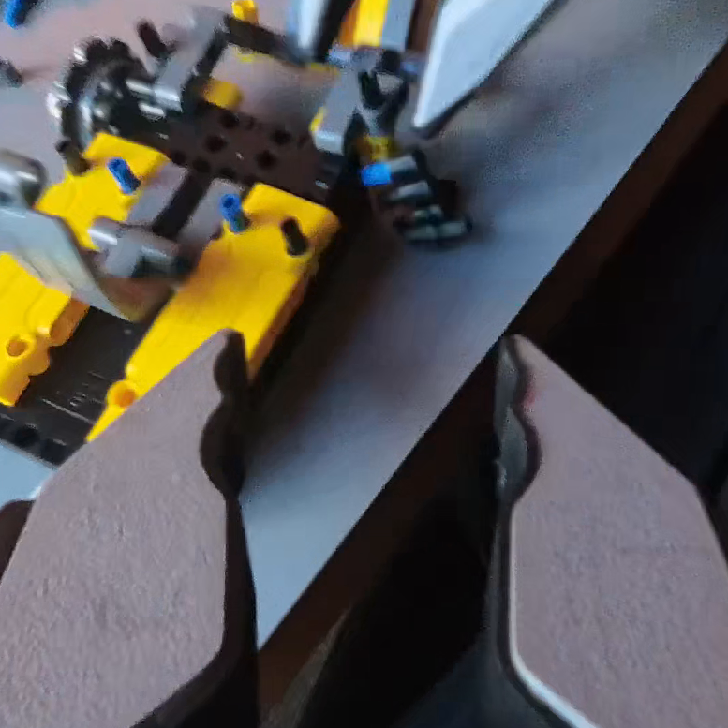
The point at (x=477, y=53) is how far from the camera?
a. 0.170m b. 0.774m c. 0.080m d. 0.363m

a.

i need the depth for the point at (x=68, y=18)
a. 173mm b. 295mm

b.

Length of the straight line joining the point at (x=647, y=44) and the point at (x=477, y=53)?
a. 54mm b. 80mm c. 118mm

b.

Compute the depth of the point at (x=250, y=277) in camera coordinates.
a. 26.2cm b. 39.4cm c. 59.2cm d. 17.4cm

d.

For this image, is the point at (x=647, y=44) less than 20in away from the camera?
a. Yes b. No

a.

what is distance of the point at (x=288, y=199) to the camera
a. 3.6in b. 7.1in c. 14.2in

b.

